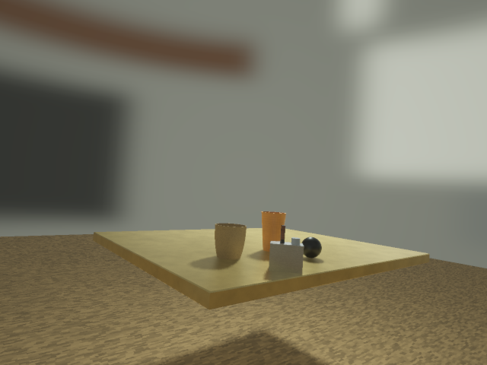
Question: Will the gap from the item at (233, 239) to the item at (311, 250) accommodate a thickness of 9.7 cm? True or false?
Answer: true

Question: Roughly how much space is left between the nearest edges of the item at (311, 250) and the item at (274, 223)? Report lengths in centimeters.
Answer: 6.8 cm

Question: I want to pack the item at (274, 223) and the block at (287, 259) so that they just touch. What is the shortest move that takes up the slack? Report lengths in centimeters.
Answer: 18.5 cm

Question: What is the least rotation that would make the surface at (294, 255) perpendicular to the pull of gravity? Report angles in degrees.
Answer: 90 deg

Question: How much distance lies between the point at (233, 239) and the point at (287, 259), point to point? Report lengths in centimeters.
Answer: 14.7 cm

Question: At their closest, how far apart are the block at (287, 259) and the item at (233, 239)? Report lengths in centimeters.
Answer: 8.3 cm

